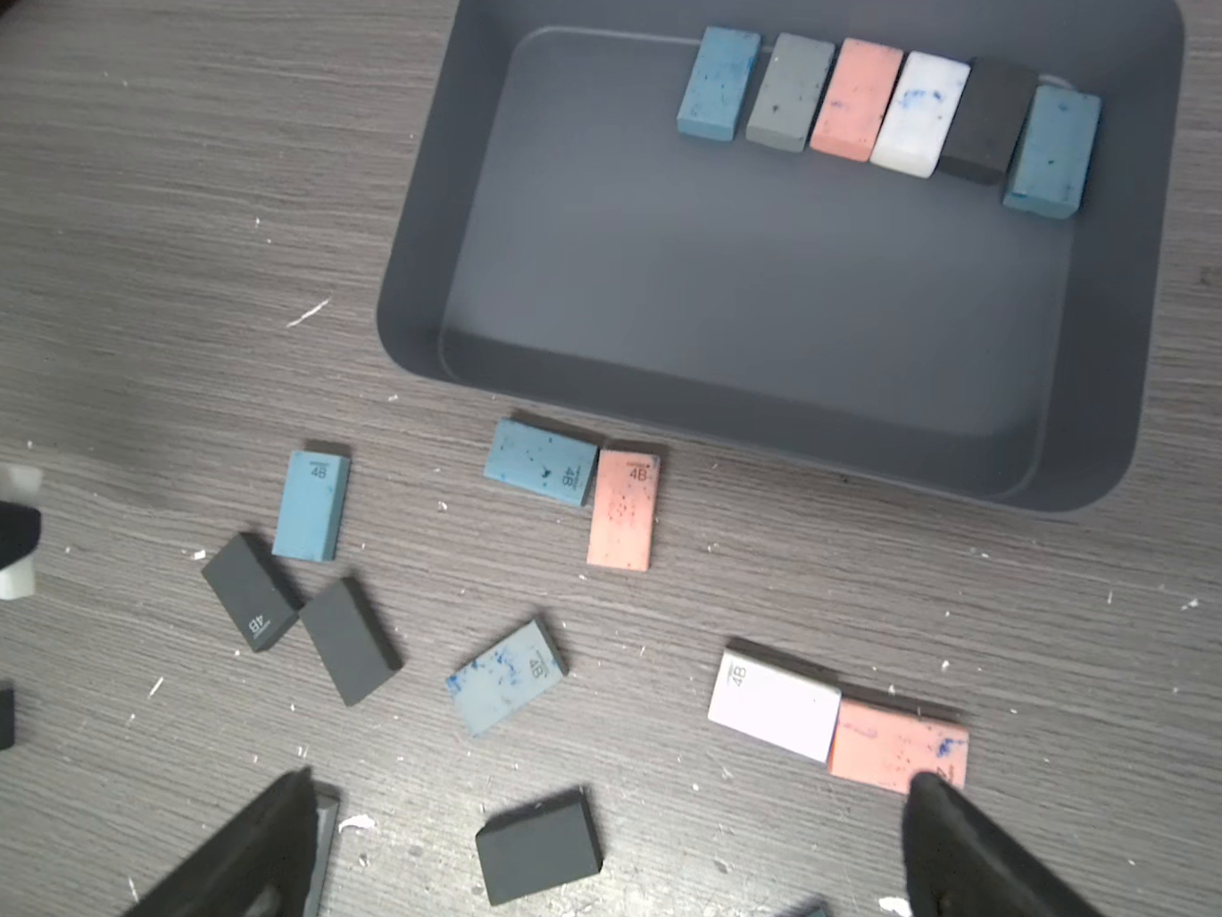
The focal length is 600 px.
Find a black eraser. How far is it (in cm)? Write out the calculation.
Pixel: (539, 849)
Edges: (481, 865), (594, 830)
Size in pixels = sqrt((594 - 481)^2 + (865 - 830)^2) = 118 px
Physical size: about 4.7 cm
Depth = focal length * physical size / size in pixels = 600 * 4.7 / 118 = 23.9 cm
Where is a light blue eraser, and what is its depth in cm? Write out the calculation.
Pixel: (545, 462)
Edges: (492, 446), (590, 477)
Size in pixels = sqrt((590 - 492)^2 + (477 - 446)^2) = 103 px
Physical size: about 4.4 cm
Depth = focal length * physical size / size in pixels = 600 * 4.4 / 103 = 25.6 cm
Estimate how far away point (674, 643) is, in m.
0.241
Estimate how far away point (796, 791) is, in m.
0.226
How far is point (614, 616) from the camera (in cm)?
24.6
